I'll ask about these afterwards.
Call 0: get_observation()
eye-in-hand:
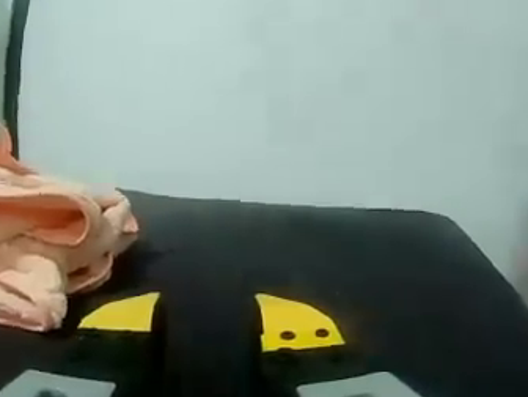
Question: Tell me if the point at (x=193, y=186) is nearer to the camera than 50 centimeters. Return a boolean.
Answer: False

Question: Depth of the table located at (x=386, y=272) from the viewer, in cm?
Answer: 30.5 centimeters

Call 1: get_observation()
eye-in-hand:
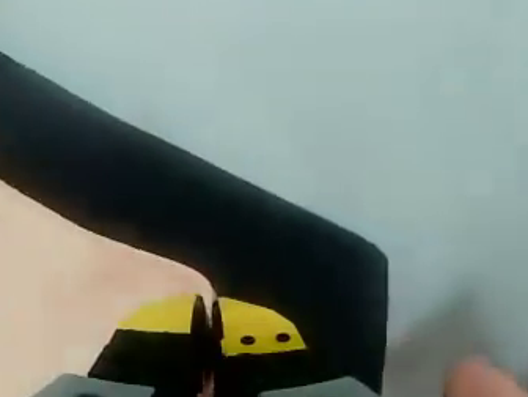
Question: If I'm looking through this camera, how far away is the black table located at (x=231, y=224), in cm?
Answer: 46.5 centimeters

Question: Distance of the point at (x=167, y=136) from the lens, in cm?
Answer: 58.0 centimeters

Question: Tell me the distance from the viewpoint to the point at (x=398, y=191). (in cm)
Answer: 48.4 centimeters

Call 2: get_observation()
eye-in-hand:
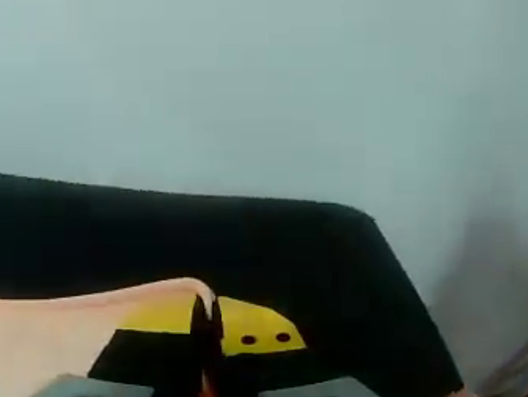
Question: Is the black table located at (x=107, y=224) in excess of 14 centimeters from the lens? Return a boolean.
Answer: True

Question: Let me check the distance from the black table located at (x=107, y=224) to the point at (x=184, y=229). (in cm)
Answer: 7.6 centimeters

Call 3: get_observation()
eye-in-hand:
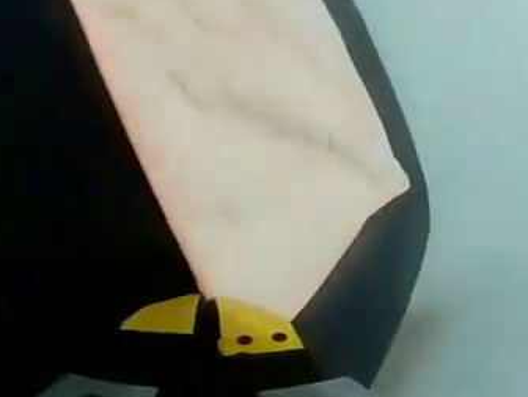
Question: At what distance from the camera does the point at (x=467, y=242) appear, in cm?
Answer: 52.2 centimeters

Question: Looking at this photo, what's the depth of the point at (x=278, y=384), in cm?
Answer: 7.1 centimeters

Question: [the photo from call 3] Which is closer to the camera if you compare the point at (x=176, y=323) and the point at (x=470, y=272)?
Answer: The point at (x=176, y=323)

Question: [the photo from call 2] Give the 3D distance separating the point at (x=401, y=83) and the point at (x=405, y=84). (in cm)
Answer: 0.6 centimeters

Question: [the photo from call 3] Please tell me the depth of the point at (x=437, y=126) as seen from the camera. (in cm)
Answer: 52.0 centimeters

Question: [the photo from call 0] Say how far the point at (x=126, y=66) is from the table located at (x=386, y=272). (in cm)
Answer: 70.4 centimeters

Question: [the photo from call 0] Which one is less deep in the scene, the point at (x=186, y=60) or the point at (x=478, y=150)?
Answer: The point at (x=478, y=150)

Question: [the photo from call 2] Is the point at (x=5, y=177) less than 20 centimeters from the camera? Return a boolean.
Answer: False

